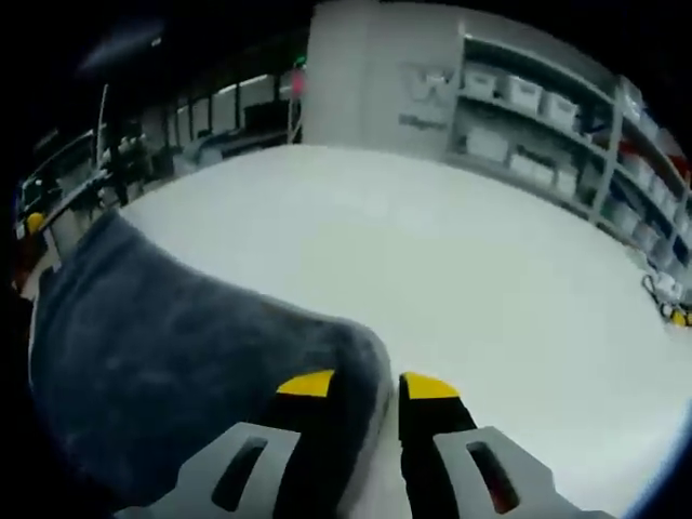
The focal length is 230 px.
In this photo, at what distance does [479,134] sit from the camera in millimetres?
1517

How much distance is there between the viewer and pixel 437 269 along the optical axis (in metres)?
0.216

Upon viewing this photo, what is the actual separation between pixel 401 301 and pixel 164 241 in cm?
30.9

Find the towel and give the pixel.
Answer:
(161, 346)

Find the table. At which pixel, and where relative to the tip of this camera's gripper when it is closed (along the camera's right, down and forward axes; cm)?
(487, 281), offset (11.6, -4.4, 7.9)

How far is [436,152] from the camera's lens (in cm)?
209.3

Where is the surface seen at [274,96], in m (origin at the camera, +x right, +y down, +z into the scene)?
(-1.364, -2.746, 2.675)

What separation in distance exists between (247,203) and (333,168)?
0.893 ft

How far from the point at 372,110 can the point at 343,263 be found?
2.537 meters

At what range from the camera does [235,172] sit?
1.648ft

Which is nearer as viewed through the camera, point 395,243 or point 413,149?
point 395,243

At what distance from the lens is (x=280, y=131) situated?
7.119 feet

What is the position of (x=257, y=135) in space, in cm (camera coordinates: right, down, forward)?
(-107.0, -140.7, 192.8)

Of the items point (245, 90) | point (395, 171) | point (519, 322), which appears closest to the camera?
point (519, 322)

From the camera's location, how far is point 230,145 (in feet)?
5.432

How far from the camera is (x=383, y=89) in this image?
187.7 centimetres

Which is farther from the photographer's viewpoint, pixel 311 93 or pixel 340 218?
pixel 311 93

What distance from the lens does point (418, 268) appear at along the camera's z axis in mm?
215

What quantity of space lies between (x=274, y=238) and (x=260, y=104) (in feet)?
11.912
